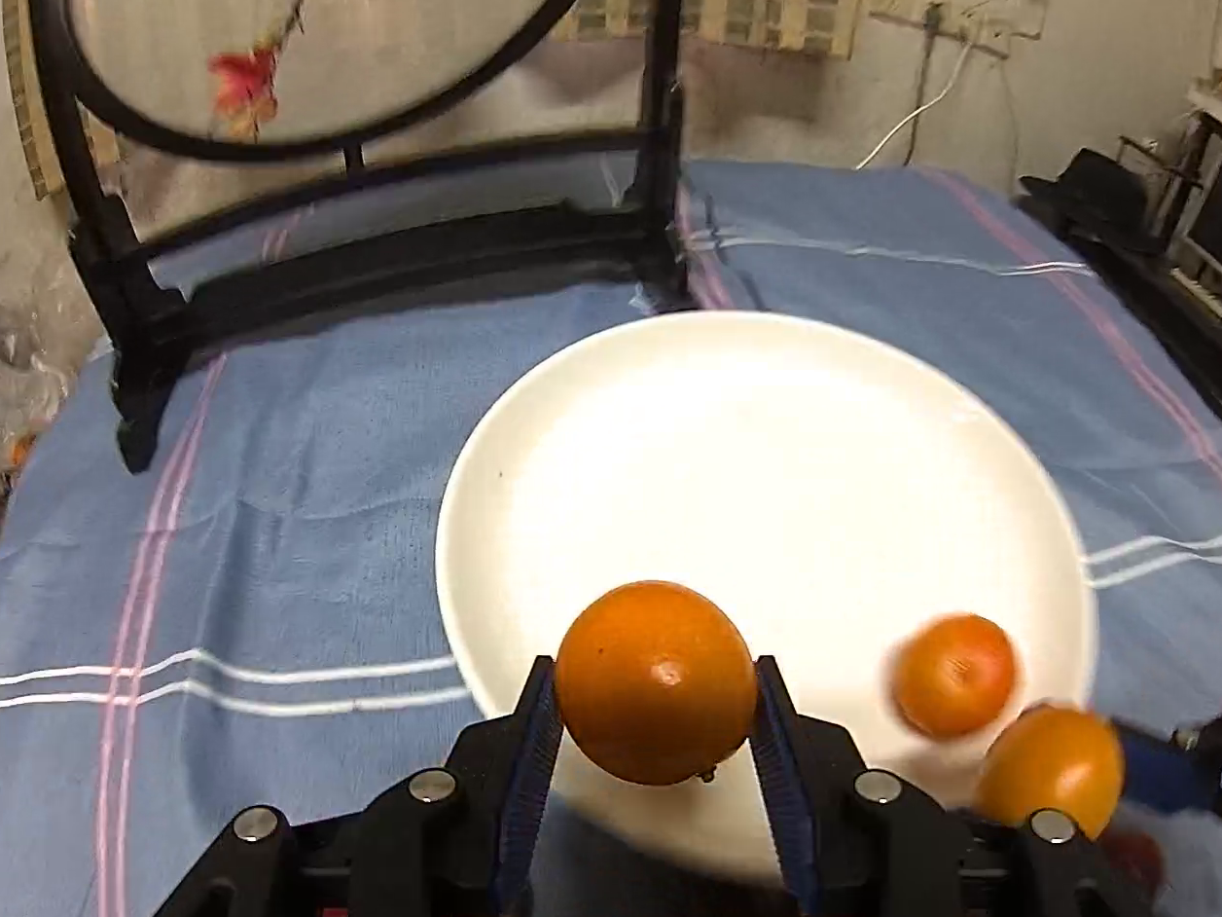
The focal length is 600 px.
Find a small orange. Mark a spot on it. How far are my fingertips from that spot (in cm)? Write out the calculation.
Where the fingertips would meet: pixel (650, 681), depth ≈ 13.1 cm
Small orange: pixel (656, 676), depth ≈ 9.8 cm
Ahead = object depth - fingertip depth = 9.8 - 13.1 = -3.3 cm
Right of the fingertips ≈ 0.1 cm
Down from the fingertips ≈ -0.9 cm
Total distance = √(ahead² + right² + down²) = √((-3.3)² + 0.1² + (-0.9)²) = 3.4 cm
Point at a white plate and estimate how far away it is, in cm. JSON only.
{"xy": [791, 469], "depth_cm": 26.1}
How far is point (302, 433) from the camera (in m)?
0.27
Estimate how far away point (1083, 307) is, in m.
0.39
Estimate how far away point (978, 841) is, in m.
0.07
